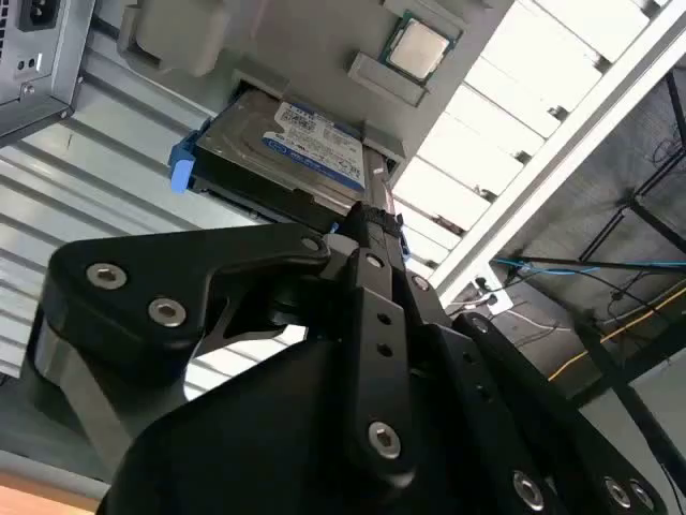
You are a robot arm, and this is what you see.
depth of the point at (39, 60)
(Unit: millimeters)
278 millimeters
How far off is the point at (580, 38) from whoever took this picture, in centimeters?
29.1 centimeters
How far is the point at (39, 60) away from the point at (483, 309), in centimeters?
142.0 centimeters
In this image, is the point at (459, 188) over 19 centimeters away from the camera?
yes
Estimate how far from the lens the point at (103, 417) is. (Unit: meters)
0.065 meters
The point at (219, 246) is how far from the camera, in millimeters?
94 millimeters
